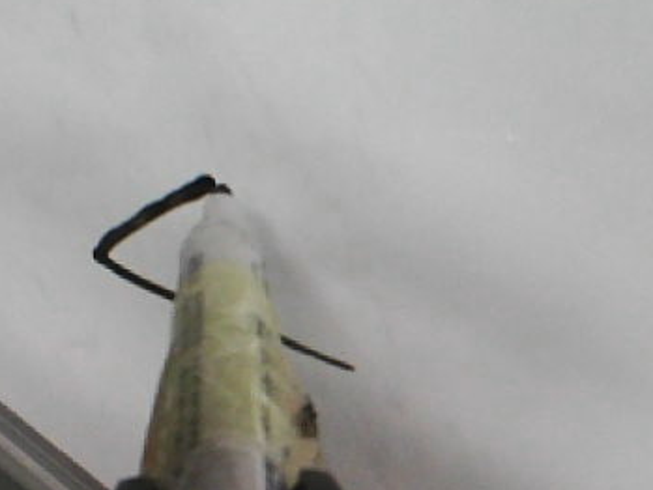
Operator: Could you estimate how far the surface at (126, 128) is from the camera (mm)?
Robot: 222 mm
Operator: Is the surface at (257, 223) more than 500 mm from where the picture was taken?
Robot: Nope
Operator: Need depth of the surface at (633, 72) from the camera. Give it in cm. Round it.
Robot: 17 cm
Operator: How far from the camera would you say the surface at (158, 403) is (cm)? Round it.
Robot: 13 cm
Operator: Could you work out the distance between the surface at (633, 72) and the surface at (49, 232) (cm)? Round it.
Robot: 15 cm
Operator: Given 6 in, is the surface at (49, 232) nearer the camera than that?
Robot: Nope
